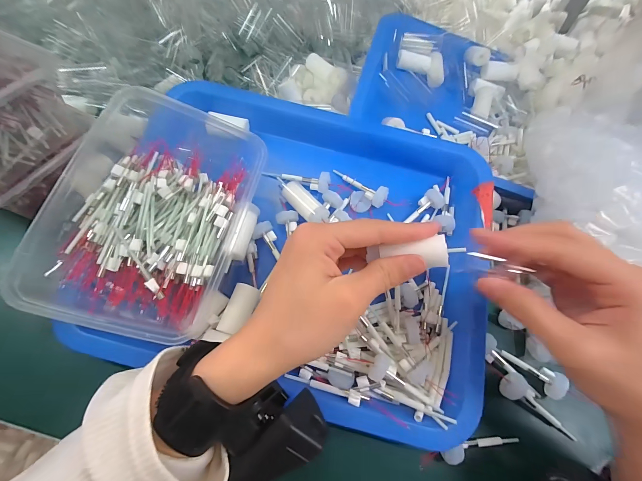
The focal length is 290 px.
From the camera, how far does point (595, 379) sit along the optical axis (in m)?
0.151

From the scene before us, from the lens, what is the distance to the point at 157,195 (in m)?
0.222

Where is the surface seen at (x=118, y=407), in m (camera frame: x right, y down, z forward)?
(-0.108, 0.089, 0.153)

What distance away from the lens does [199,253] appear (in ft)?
0.716

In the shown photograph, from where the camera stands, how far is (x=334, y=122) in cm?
30.4

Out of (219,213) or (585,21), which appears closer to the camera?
(219,213)

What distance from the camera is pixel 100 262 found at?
0.197 metres

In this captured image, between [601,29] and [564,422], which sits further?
[601,29]

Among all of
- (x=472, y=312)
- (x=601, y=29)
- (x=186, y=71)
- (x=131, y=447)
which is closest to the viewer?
(x=131, y=447)

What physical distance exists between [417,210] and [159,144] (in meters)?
0.242

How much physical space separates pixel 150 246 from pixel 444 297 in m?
0.242

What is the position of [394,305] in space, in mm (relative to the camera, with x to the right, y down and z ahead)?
(62, 55, 242)

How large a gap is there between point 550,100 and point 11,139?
56.1 cm

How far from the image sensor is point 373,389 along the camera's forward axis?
218 mm

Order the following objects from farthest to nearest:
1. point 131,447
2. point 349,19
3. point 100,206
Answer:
point 349,19, point 100,206, point 131,447

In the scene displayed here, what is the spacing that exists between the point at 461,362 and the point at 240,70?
17.04 inches

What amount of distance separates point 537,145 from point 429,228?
23.8cm

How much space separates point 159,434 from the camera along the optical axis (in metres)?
0.148

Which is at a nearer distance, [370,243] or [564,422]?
[370,243]

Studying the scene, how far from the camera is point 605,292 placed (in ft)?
0.498

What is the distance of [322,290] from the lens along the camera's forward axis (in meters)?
0.153

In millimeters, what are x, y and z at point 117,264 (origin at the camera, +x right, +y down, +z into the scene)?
(-143, 17, 201)

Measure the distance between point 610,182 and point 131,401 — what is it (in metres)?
0.386
